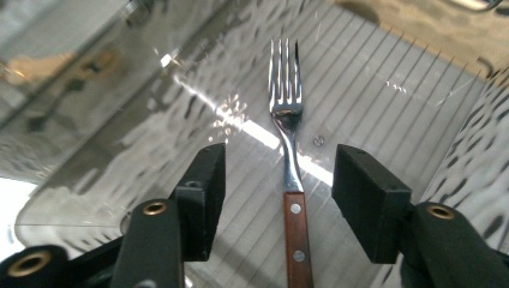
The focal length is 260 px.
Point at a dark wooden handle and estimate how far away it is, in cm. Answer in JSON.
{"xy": [295, 219], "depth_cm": 15.4}
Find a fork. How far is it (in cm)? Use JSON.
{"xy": [285, 87], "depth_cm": 19.5}
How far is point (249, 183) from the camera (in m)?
0.17
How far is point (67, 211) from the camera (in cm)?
12.5
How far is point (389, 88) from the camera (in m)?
0.19
